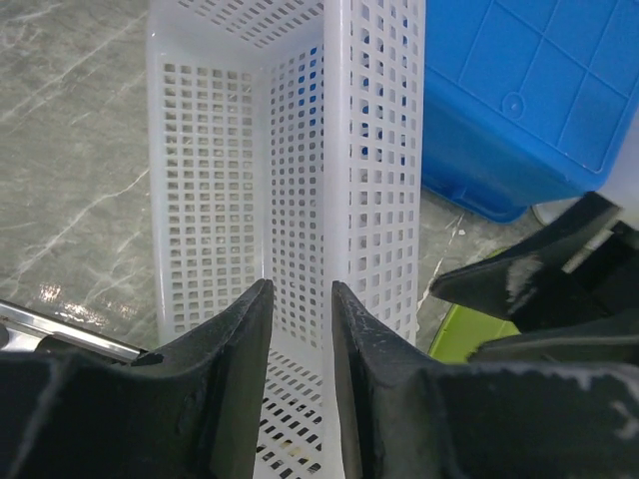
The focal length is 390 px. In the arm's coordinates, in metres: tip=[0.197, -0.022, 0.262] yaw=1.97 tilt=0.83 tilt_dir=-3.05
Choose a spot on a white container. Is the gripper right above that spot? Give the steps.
White container: at (285, 102)
Going straight down, the gripper lands at: (255, 245)
Error right in the picture ≈ 0.022 m
Error up in the picture ≈ 0.112 m
Picture right, in the arm's axes = (cos(yaw), sin(yaw)) = (cos(1.97), sin(1.97)) = (-0.389, 0.921)
Picture up, in the arm's axes = (-sin(yaw), cos(yaw)) = (-0.921, -0.389)
Move = error right × picture right + error up × picture up = 0.022 × (-0.389, 0.921) + 0.112 × (-0.921, -0.389) = (-0.112, -0.023) m
Goal = tip + move = (0.197, -0.022) + (-0.112, -0.023) = (0.085, -0.045) m
Distance to move = √((-0.112)² + (-0.023)²) = 0.114 m
Lined up (within 0.02 m)? 0.114 ≥ 0.02, so no
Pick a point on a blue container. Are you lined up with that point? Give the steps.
Blue container: at (531, 99)
Going straight down, the gripper lands at: (255, 245)
Error right in the picture ≈ 0.220 m
Error up in the picture ≈ 0.119 m
Picture right, in the arm's axes = (cos(yaw), sin(yaw)) = (cos(1.97), sin(1.97)) = (-0.389, 0.921)
Picture up, in the arm's axes = (-sin(yaw), cos(yaw)) = (-0.921, -0.389)
Move = error right × picture right + error up × picture up = 0.220 × (-0.389, 0.921) + 0.119 × (-0.921, -0.389) = (-0.195, 0.156) m
Goal = tip + move = (0.197, -0.022) + (-0.195, 0.156) = (0.002, 0.134) m
Distance to move = √((-0.195)² + 0.156²) = 0.250 m
Lined up (within 0.02 m)? 0.250 ≥ 0.02, so no
